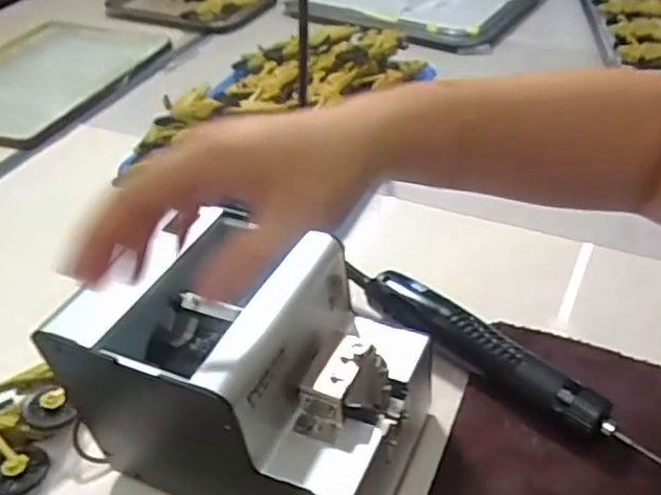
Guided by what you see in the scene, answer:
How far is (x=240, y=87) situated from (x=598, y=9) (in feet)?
2.064

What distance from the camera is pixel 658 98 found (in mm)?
340

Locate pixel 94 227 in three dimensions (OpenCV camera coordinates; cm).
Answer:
(-9.0, -0.7, 25.6)

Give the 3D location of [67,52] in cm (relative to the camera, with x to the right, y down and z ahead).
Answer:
(-38.7, -28.9, 99.6)

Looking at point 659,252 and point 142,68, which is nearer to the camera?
point 659,252

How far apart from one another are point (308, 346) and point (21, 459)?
0.211 meters

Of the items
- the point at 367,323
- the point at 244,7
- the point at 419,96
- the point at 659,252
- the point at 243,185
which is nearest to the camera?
the point at 243,185

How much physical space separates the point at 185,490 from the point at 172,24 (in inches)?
33.74

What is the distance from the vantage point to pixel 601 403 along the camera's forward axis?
1.305 feet

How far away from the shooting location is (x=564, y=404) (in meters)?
0.400

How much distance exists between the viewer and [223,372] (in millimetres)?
309

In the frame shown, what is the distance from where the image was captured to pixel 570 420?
0.398 meters

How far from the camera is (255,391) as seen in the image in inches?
12.73

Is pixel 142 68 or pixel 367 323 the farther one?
pixel 142 68

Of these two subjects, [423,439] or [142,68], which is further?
[142,68]

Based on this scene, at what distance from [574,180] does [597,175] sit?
13 mm

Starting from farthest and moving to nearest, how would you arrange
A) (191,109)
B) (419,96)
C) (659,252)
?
(191,109) → (659,252) → (419,96)

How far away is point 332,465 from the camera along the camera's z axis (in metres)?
0.339

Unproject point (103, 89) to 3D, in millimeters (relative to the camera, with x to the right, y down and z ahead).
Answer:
(-305, -214, 902)

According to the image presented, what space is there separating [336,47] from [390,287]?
1.353 feet

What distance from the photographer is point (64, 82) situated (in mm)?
909

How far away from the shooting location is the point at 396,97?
28.5 centimetres

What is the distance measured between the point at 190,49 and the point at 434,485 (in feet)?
2.592
